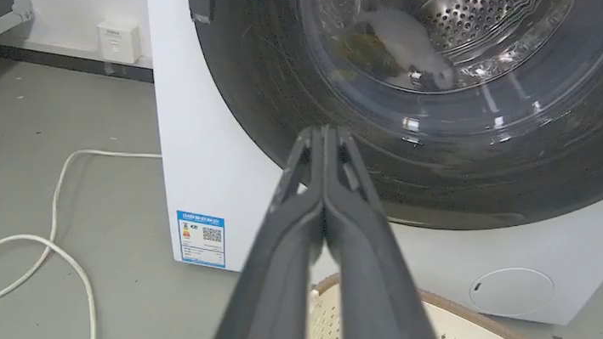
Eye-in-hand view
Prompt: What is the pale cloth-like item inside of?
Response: the washing machine drum

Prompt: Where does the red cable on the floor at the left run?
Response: The cable on the floor at the left is white, not red, and it loops across the floor toward the machine.

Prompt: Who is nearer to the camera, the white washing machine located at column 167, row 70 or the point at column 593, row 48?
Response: the point at column 593, row 48

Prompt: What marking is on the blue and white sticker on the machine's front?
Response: It has a black and white QR code along with small printed text.

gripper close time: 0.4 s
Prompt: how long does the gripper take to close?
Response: 0.4 s

